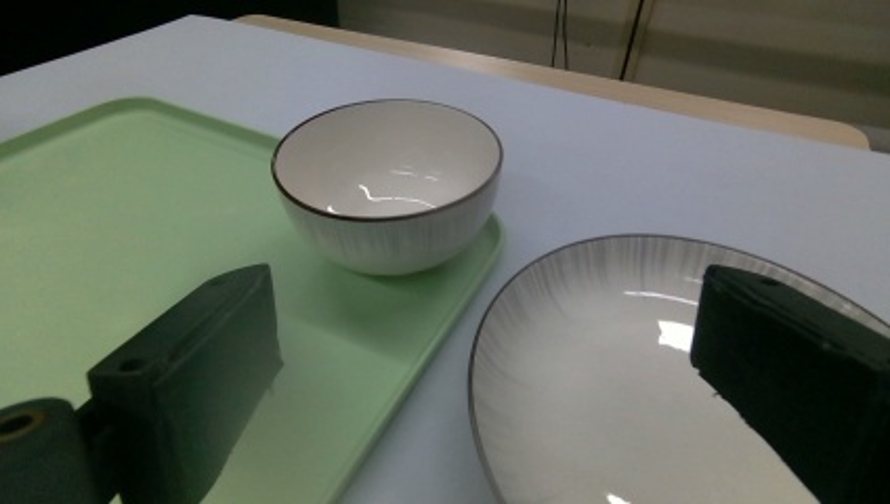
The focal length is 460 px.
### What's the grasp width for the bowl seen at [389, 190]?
about 10.8 cm

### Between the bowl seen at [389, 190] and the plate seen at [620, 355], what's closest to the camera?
the plate

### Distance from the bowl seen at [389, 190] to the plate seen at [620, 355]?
about 16.5 cm

